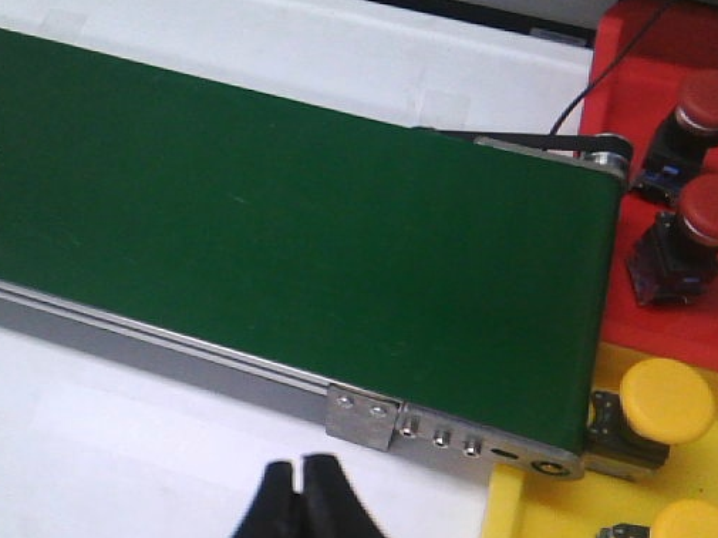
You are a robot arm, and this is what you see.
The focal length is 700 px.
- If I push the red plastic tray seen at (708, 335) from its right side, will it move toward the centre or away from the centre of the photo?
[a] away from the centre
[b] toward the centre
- b
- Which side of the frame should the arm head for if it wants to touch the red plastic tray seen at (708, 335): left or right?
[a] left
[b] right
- b
